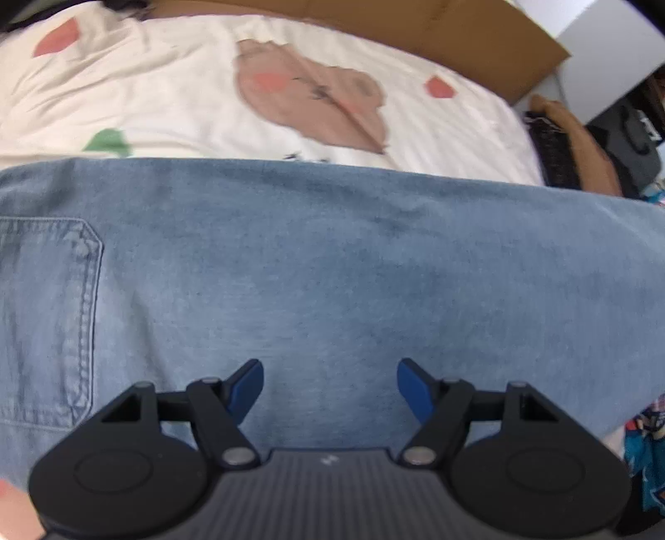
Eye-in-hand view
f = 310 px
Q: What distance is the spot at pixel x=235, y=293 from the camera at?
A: 18.6 centimetres
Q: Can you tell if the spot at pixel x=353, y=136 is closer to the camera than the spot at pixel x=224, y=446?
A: No
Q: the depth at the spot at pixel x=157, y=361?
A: 16.8 centimetres
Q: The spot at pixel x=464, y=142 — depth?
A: 37.9 centimetres
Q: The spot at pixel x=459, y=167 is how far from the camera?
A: 36.0 centimetres
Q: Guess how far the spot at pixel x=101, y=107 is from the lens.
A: 21.8 centimetres
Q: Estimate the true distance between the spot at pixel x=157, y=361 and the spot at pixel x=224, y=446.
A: 13.3 centimetres
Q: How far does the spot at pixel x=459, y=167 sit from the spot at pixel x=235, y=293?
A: 33.1 centimetres
